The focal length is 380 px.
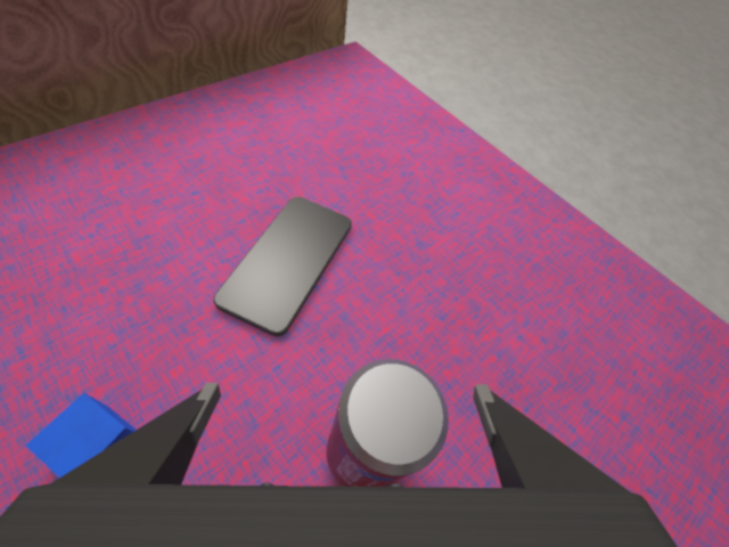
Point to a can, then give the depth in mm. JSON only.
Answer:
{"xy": [386, 424], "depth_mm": 174}

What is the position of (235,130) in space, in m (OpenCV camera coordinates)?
(-0.157, -0.174, 0.464)

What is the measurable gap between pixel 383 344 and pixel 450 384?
0.218 feet

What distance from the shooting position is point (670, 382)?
1.166ft

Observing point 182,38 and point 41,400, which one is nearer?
point 41,400

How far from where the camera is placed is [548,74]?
1995 mm

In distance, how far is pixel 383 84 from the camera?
1.829 feet

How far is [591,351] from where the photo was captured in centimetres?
36.2

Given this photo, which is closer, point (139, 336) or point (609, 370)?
point (139, 336)

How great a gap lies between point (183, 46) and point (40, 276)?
1.110 feet

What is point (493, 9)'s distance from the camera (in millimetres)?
2339

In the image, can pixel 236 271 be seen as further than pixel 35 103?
No

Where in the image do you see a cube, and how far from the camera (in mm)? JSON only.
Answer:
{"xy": [79, 434], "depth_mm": 238}

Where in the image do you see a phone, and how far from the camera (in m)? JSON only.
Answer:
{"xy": [284, 267], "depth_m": 0.359}

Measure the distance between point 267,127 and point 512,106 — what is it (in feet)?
5.439

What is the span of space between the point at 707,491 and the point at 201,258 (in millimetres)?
475

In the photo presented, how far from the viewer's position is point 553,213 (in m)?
0.457

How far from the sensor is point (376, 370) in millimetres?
186

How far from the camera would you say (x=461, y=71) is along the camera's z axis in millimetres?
1901

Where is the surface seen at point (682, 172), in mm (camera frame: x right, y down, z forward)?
(1405, -445, 1681)
